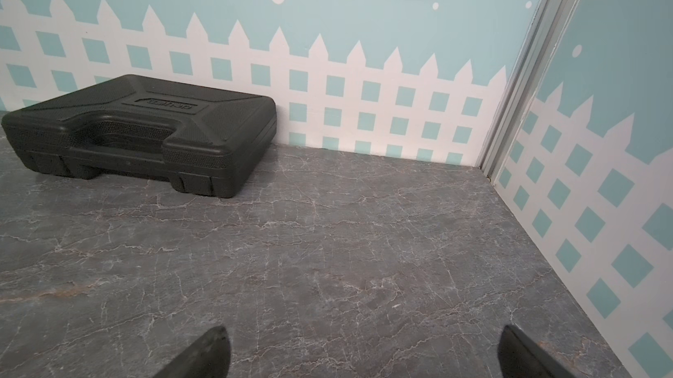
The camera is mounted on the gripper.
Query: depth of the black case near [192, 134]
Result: 31 centimeters
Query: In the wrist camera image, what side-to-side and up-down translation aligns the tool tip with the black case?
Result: left 19 centimeters; up 0 centimeters
